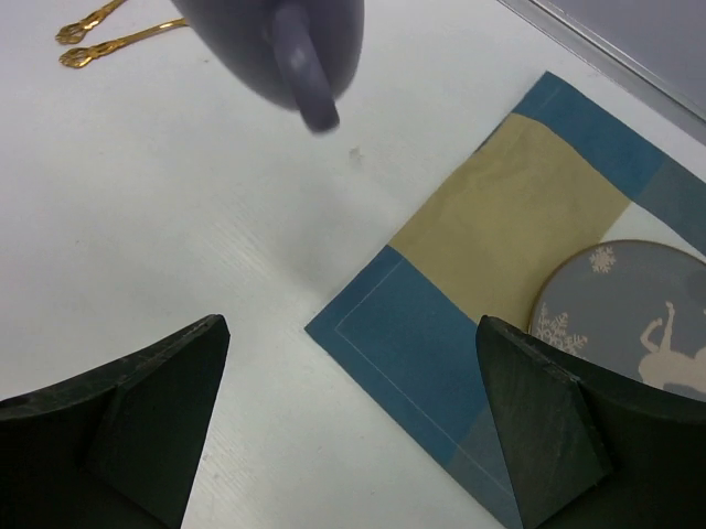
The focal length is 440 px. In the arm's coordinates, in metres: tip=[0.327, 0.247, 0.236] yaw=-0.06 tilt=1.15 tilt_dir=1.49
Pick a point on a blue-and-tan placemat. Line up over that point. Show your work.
Blue-and-tan placemat: at (565, 179)
Spot straight below the gripper: (343, 366)
Gap right in the picture ≈ 0.214 m
Gap up in the picture ≈ 0.173 m
Picture right, in the arm's axes = (cos(yaw), sin(yaw)) = (cos(-0.06), sin(-0.06)) = (0.998, -0.060)
Picture up, in the arm's axes = (-sin(yaw), cos(yaw)) = (0.060, 0.998)
Move = gap right * picture right + gap up * picture up = 0.214 * (0.998, -0.060) + 0.173 * (0.060, 0.998) = (0.224, 0.160) m
Target = tip + move = (0.327, 0.247) + (0.224, 0.160) = (0.551, 0.407) m
Length of the move = sqrt(0.224^2 + 0.160^2) = 0.275 m
Lined up before the move (within 0.02 m)? 0.275 >= 0.02, so no
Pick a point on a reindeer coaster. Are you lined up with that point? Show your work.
Reindeer coaster: at (621, 308)
Spot straight below the gripper: (343, 366)
Gap right in the picture ≈ 0.248 m
Gap up in the picture ≈ 0.048 m
Picture right, in the arm's axes = (cos(yaw), sin(yaw)) = (cos(-0.06), sin(-0.06)) = (0.998, -0.060)
Picture up, in the arm's axes = (-sin(yaw), cos(yaw)) = (0.060, 0.998)
Move = gap right * picture right + gap up * picture up = 0.248 * (0.998, -0.060) + 0.048 * (0.060, 0.998) = (0.250, 0.033) m
Target = tip + move = (0.327, 0.247) + (0.250, 0.033) = (0.577, 0.280) m
Length of the move = sqrt(0.250^2 + 0.033^2) = 0.252 m
Lined up (within 0.02 m)? 0.252 >= 0.02, so no
